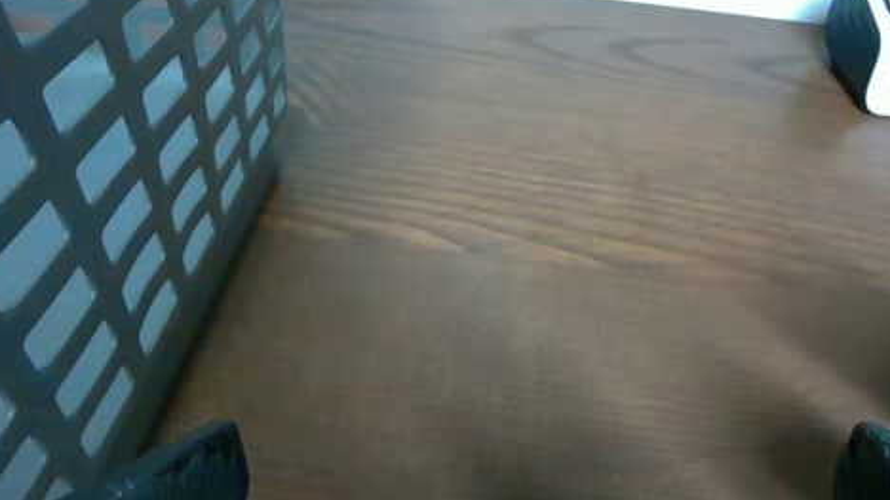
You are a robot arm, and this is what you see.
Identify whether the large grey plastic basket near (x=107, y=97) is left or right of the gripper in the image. left
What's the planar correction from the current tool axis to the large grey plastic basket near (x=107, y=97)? left by 11.8 centimeters, up by 3.3 centimeters
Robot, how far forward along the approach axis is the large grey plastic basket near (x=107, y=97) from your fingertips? approximately 9.8 centimeters
